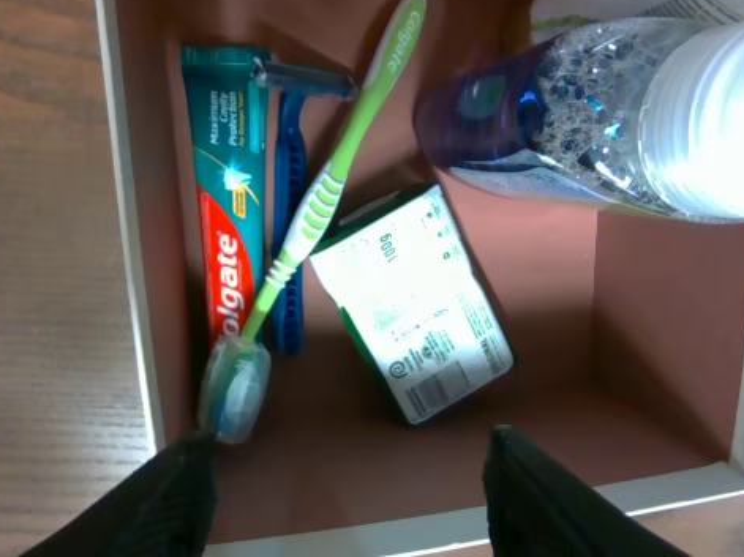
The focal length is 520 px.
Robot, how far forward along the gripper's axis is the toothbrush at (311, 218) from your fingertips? Approx. 105 millimeters.
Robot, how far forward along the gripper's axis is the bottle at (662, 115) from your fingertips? Approx. 43 millimeters.
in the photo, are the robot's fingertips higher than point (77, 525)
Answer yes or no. Yes.
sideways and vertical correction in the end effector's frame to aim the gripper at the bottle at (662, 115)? Aligning the claw with the bottle at (662, 115) in gripper coordinates takes 71 millimeters right and 55 millimeters up.
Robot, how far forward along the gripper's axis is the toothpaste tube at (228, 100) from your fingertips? Approx. 130 millimeters.
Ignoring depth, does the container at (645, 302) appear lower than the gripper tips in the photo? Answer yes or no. No.
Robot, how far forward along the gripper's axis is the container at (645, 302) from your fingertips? Approx. 113 millimeters.
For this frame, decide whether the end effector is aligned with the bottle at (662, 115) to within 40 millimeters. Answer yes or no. No.
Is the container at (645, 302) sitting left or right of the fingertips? Should be right.
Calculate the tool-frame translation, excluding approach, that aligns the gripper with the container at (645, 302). Move the gripper 127 millimeters right and 31 millimeters down.
